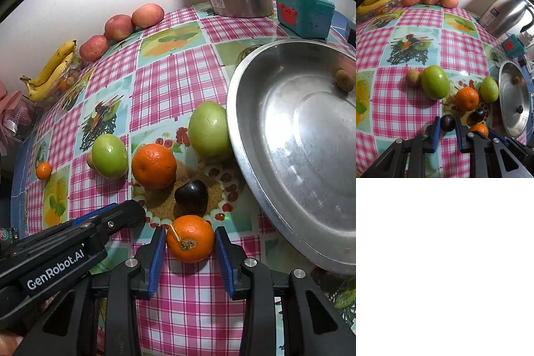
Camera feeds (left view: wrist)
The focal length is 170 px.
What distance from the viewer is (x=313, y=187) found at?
105 millimetres

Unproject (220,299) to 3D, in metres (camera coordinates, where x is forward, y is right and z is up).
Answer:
(0.109, 0.034, -0.100)

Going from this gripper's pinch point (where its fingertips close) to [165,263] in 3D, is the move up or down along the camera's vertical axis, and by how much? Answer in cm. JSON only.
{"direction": "down", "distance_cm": 3.3}

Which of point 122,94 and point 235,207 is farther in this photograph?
point 122,94

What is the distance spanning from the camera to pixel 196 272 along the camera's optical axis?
0.415ft

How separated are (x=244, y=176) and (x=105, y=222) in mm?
97

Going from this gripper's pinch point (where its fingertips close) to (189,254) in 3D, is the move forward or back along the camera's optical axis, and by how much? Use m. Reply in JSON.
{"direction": "back", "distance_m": 0.019}

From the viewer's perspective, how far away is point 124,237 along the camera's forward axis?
163 mm

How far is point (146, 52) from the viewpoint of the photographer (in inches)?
9.00

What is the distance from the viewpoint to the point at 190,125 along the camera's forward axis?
12.7 cm

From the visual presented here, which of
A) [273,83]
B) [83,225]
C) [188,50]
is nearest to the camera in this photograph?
[83,225]

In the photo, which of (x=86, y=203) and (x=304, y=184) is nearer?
(x=304, y=184)

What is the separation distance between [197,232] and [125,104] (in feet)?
0.63

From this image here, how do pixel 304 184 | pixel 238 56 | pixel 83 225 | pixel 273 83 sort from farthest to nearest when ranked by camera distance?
pixel 238 56 → pixel 273 83 → pixel 304 184 → pixel 83 225

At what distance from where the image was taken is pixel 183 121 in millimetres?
166

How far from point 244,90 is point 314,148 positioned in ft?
0.26

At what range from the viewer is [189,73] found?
0.18 meters

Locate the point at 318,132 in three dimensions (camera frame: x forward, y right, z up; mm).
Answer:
(111, 128, 46)

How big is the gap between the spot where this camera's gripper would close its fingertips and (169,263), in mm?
39

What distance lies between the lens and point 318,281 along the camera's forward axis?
80 mm

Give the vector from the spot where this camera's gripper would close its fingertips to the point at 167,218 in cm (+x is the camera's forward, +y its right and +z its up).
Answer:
(2.3, -1.8, 0.7)

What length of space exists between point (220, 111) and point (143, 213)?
10.9 cm

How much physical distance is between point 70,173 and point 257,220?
10.33 inches

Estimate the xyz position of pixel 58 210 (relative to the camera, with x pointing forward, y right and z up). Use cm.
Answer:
(22.8, -20.4, -5.0)

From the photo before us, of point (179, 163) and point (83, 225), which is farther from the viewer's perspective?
point (179, 163)

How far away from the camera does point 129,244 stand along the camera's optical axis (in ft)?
0.52

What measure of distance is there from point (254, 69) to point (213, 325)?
0.23 meters
